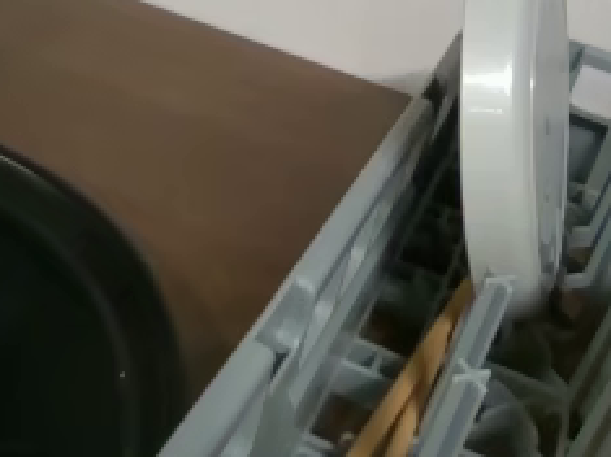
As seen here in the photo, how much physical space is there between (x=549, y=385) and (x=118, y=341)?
0.603ft

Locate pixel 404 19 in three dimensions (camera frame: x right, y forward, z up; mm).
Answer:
(75, 628, 159)

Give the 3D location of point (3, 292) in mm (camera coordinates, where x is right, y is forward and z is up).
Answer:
(-129, 366, -27)

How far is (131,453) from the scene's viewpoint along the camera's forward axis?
0.307m

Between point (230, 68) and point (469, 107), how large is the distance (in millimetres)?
358

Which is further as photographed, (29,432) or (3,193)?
(3,193)

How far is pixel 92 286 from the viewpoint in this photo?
1.236 ft

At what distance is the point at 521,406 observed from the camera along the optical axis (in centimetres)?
34.2

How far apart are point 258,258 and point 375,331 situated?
76 millimetres

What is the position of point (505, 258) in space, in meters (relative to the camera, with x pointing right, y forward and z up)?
(0.073, 0.310, -0.010)

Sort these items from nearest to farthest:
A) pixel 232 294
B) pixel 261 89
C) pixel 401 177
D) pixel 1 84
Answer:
pixel 401 177
pixel 232 294
pixel 1 84
pixel 261 89

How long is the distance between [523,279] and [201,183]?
0.723 ft

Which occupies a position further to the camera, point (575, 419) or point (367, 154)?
point (367, 154)

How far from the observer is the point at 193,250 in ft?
1.405

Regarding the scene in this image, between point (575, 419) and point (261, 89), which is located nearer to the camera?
point (575, 419)

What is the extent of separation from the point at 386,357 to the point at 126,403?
107 mm

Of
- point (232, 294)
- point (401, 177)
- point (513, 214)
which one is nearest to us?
point (513, 214)

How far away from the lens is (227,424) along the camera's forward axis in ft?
0.658

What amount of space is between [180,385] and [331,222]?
3.52 inches

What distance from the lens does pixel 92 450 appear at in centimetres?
31.1

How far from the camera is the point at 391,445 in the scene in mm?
313

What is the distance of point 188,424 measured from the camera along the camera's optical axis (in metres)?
0.197

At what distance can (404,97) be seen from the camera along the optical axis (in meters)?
0.647
